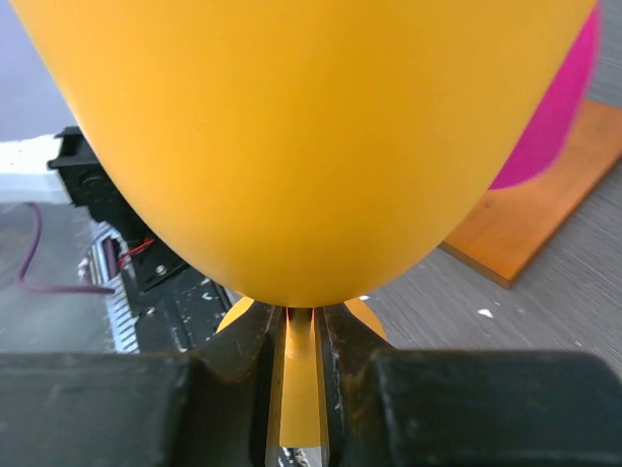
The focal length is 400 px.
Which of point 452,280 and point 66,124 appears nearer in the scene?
point 452,280

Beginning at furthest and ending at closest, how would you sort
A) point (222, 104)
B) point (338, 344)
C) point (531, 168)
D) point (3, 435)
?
point (531, 168), point (338, 344), point (222, 104), point (3, 435)

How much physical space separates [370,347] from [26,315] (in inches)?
23.00

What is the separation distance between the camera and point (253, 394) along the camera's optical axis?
0.06 m

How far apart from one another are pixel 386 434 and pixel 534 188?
385mm

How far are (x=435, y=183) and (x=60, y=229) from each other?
664 mm

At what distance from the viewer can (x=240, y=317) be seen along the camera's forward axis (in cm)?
10.3

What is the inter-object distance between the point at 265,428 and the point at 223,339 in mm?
21

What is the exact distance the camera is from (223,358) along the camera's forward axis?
7.6cm

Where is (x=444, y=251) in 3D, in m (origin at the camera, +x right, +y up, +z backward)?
(0.126, -0.017, -0.378)

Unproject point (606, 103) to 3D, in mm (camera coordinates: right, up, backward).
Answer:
(303, 134, -412)

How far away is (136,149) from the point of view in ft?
0.20

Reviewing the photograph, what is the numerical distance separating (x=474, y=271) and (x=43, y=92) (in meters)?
0.70

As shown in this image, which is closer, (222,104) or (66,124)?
(222,104)

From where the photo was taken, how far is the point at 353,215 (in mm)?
66

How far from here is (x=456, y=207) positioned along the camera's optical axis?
0.240 ft

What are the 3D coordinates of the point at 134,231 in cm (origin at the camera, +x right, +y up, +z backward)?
(-21.5, 0.2, -48.3)

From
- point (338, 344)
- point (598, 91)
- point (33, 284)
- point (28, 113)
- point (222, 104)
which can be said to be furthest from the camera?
point (28, 113)

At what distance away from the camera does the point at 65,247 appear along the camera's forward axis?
1.857ft

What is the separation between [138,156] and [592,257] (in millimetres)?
377

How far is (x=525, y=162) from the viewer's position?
19.9cm

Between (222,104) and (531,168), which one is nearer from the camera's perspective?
(222,104)

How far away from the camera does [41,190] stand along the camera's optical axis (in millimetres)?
410
